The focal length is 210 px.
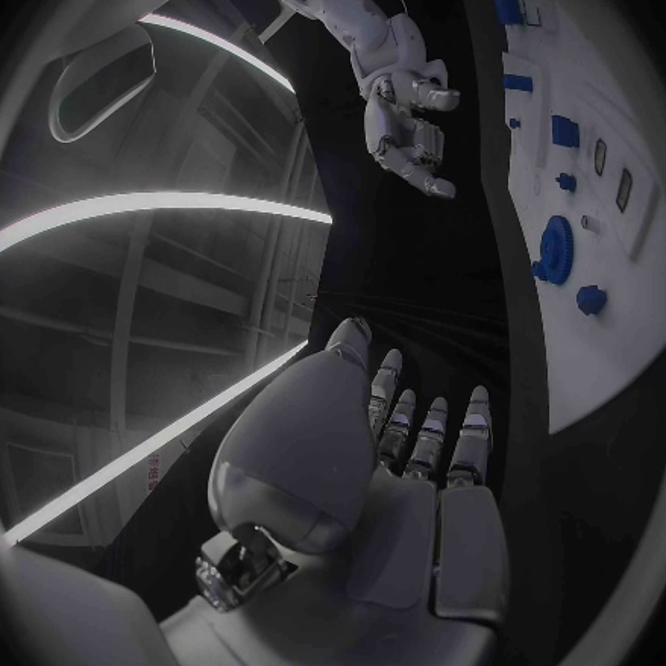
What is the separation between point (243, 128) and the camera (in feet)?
6.920

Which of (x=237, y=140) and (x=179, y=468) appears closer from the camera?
(x=179, y=468)

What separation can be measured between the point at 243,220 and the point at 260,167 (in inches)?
26.35

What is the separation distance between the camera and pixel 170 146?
141.9 centimetres

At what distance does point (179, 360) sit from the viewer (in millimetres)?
2061

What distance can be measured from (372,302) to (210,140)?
248.8 cm

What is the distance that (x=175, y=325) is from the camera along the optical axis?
6.156ft

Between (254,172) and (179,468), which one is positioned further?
(254,172)

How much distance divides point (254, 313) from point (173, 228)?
1221mm

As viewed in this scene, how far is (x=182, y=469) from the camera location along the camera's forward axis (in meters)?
0.721

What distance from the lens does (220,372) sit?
2.344m

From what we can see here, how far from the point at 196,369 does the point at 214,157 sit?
6.938 feet

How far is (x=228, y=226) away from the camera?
7.380ft

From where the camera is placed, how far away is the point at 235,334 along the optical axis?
2.475m

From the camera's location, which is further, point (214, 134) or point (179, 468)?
point (214, 134)

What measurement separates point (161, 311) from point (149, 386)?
723mm

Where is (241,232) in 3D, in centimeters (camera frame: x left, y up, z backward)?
(118.2, 105.6, -241.1)

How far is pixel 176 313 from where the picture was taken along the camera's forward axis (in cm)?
188.0

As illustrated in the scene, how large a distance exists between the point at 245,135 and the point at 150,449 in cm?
305.3

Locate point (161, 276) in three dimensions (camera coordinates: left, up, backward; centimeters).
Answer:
(166.7, 45.2, -155.8)

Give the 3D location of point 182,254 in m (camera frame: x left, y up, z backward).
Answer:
(1.648, 0.710, -1.842)
